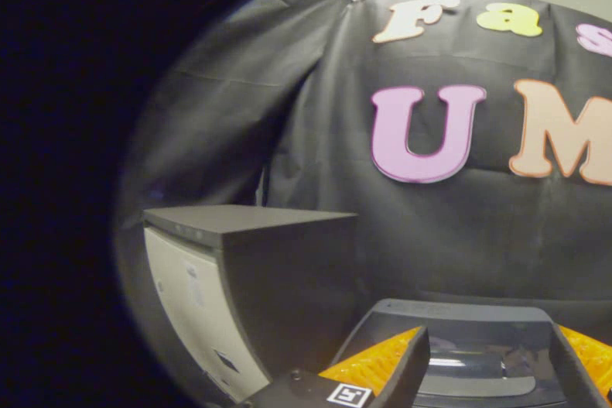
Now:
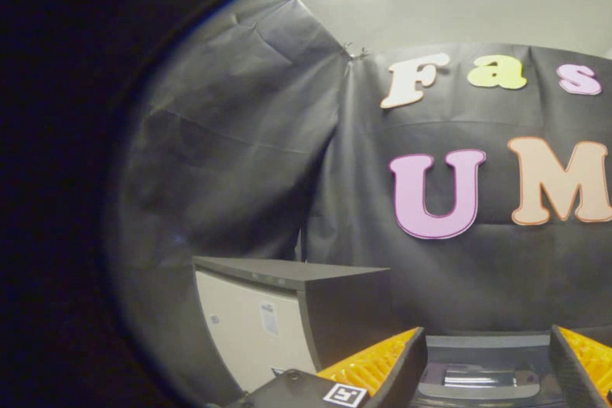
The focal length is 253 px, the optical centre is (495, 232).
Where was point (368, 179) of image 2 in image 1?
[346, 112]
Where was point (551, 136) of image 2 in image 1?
[563, 86]
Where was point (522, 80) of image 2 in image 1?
[537, 29]
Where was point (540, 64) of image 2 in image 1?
[558, 19]
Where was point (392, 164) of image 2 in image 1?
[375, 96]
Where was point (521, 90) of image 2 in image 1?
[534, 38]
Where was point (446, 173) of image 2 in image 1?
[437, 109]
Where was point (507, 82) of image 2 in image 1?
[521, 29]
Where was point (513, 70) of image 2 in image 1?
[528, 19]
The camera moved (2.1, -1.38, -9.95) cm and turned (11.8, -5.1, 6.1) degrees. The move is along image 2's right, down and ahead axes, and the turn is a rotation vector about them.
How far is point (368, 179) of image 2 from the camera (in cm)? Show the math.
Same point in image 1: (346, 112)
Lens distortion: too large to triangulate
Depth ≈ 72.0 cm
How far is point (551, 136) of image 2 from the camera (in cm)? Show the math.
Same point in image 1: (563, 86)
Lens distortion: too large to triangulate
Depth ≈ 75.1 cm
